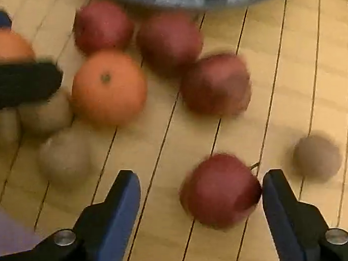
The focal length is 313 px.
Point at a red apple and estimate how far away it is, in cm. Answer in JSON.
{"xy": [220, 191], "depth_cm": 11.0}
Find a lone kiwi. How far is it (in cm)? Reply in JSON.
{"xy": [317, 158], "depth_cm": 13.3}
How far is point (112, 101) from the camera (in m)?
0.127
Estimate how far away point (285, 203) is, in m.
0.091
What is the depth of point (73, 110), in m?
0.137
